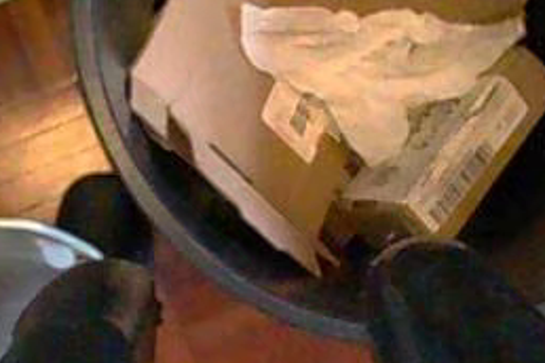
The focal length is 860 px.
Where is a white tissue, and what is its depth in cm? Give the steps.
Pixel: (374, 66)
Edges: (376, 163), (382, 11)
Apparent size = √((382 - 376)² + (163 - 11)²) = 152 px
Actual size ≈ 8.0 cm
Distance from the camera = focal length × actual size / apparent size = 860 × 8.0 / 152 = 45.3 cm
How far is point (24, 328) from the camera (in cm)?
8.0
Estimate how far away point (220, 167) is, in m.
0.407
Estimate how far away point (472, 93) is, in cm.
46.2
